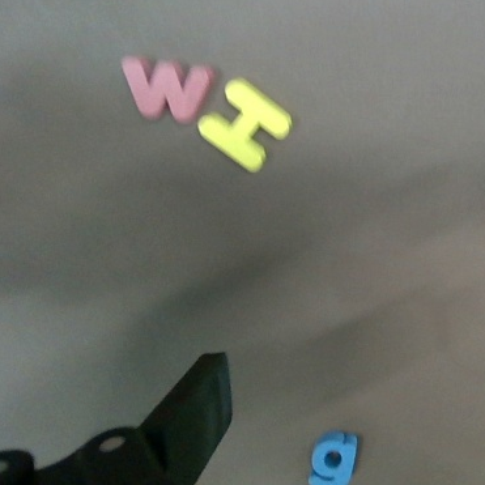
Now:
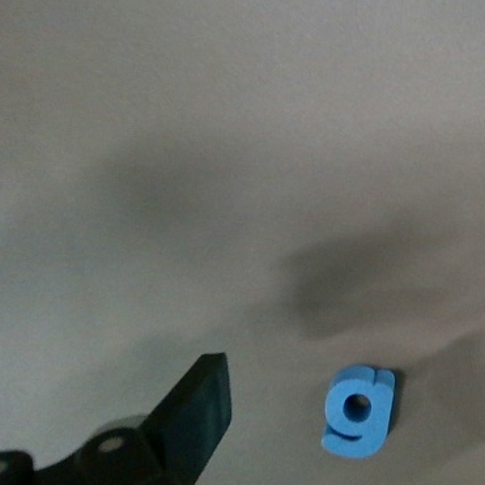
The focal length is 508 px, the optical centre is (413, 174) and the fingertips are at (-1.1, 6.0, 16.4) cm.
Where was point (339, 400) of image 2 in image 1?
[319, 454]
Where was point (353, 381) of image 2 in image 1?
[330, 443]
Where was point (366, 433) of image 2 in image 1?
[338, 476]
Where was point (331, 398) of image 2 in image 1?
[315, 453]
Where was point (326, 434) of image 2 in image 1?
[311, 475]
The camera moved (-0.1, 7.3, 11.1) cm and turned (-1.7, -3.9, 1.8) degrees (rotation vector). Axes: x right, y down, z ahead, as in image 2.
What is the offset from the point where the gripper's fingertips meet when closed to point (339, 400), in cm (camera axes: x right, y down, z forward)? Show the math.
In image 1: (319, 454)
Lens distortion: small, but the shift is too small to rely on once the turn is undone
Estimated depth ≈ 17.5 cm
Right of the camera = (x - centre x) · depth / focal length = (339 - 413) · 17.5 / 508 = -2.5 cm
Down from the camera = (y - centre y) · depth / focal length = (400 - 174) · 17.5 / 508 = 7.8 cm
From the fingertips = (right, down, depth) - fingertips = (-2.5, 7.8, 17.5) - (-1.1, 6.0, 16.4) = (-1.4, 1.8, 1.1) cm
Between the fingers? no
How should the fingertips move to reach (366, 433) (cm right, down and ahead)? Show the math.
In image 1: (338, 476)
Lens distortion: small, but the shift is too small to rely on once the turn is undone
Estimated depth ≈ 17.7 cm
Right of the camera = (x - centre x) · depth / focal length = (366 - 413) · 17.7 / 508 = -1.6 cm
Down from the camera = (y - centre y) · depth / focal length = (433 - 174) · 17.7 / 508 = 9.0 cm
From the fingertips = (right, down, depth) - fingertips = (-1.6, 9.0, 17.7) - (-1.1, 6.0, 16.4) = (-0.5, 3.0, 1.3) cm
Between the fingers? no
